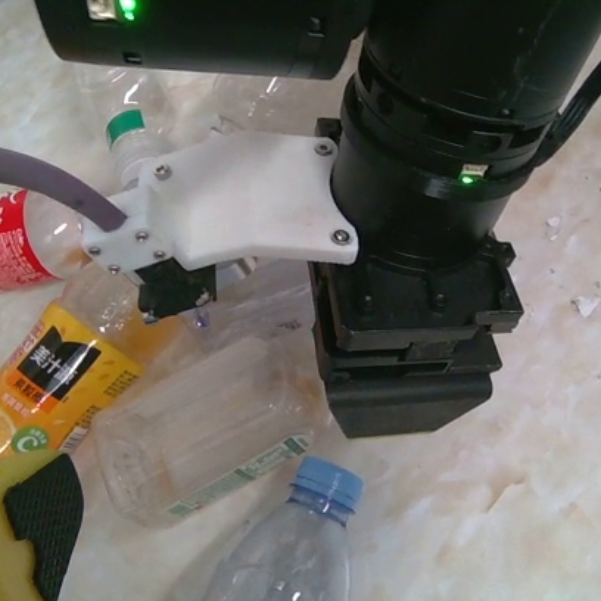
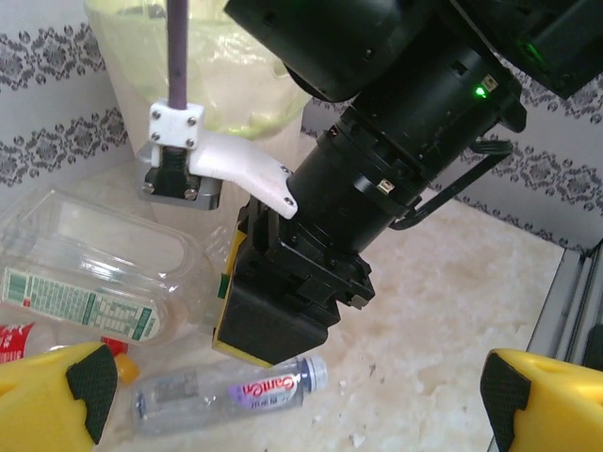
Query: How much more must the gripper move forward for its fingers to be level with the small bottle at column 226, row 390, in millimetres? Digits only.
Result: 193
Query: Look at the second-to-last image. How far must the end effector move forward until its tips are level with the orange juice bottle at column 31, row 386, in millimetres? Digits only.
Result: 161
